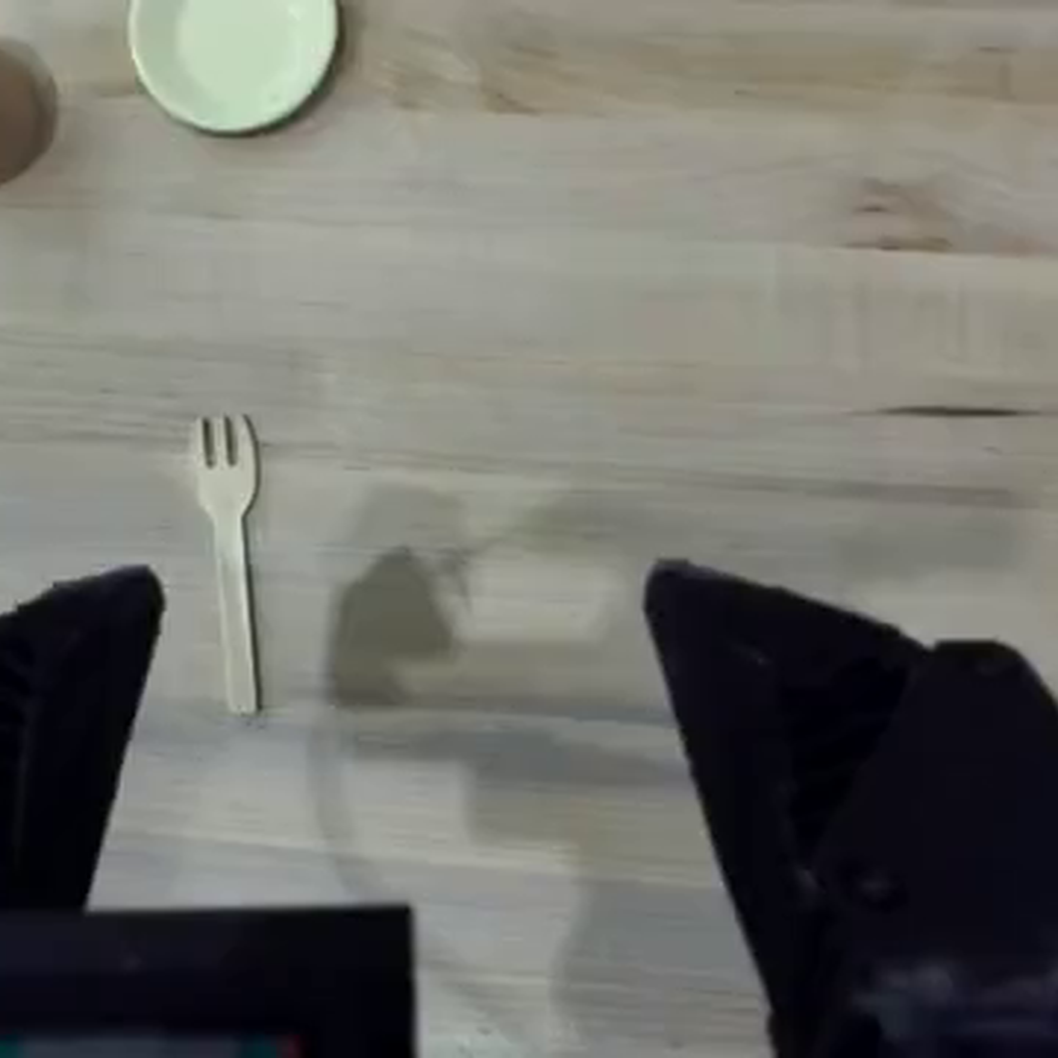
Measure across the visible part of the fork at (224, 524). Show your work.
Real size ≈ 9.6 cm
Endpoints: (224, 418), (224, 674)
Size in pixels = 674 - 418 = 256 px
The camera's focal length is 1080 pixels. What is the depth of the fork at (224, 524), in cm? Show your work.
Distance from the camera = focal length × real size / size in pixels = 1080 × 9.6 / 256 = 40.5 cm
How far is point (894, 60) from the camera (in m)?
0.39
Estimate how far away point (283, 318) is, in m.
0.41
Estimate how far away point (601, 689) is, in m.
0.39
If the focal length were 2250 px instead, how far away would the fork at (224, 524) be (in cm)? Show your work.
Distance from the camera = focal length × real size / size in pixels = 2250 × 9.6 / 256 = 84.4 cm
